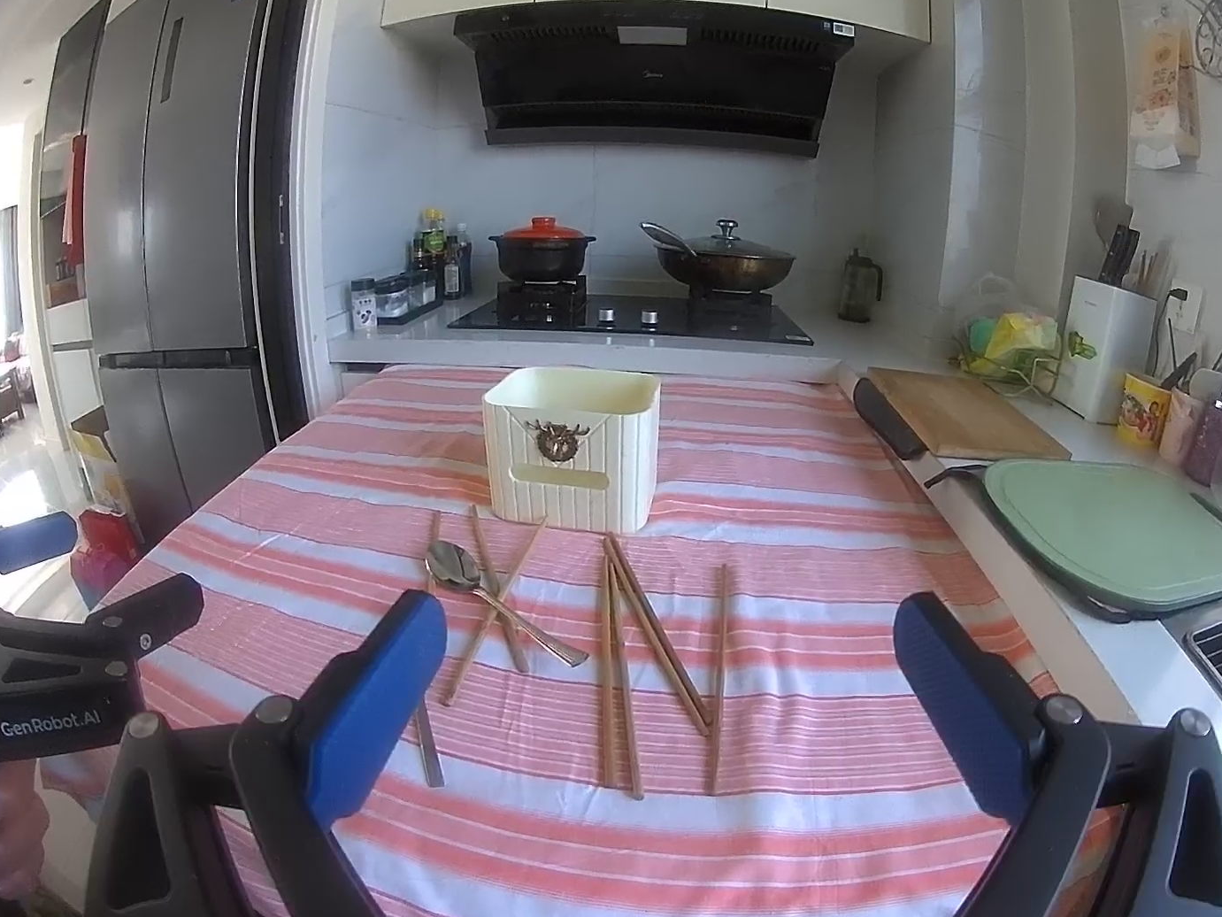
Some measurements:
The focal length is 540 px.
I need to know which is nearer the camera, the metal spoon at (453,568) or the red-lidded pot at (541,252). metal spoon
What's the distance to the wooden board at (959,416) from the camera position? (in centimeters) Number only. 66.1
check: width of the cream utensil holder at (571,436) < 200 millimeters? yes
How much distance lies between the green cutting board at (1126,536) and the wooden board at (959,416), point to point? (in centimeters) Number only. 30.6
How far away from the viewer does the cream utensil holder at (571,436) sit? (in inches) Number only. 18.8
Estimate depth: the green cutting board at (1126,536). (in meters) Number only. 0.388
